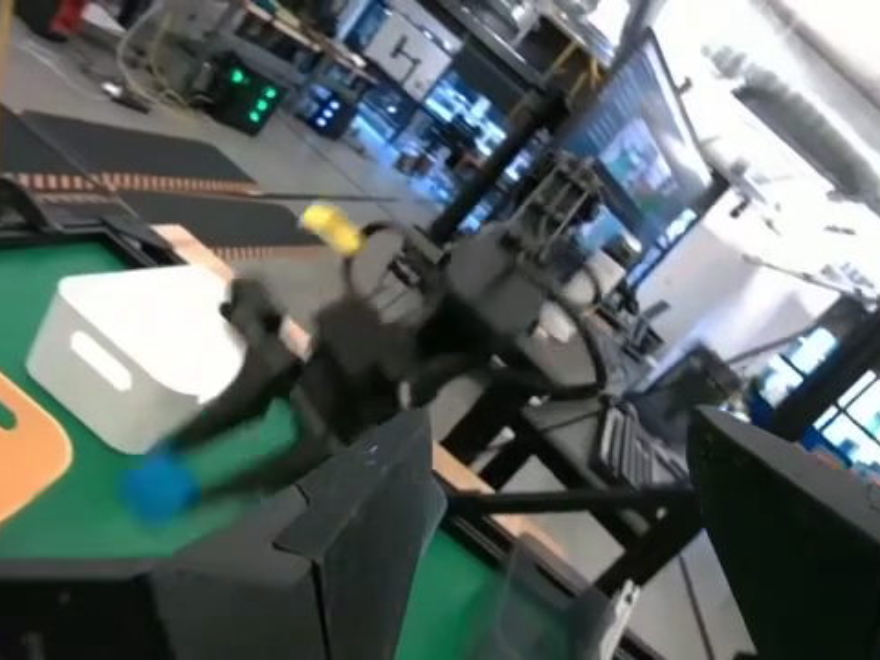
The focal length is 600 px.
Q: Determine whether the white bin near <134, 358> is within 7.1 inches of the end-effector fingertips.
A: Nope
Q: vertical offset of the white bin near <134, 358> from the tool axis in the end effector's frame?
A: 4.4 inches down
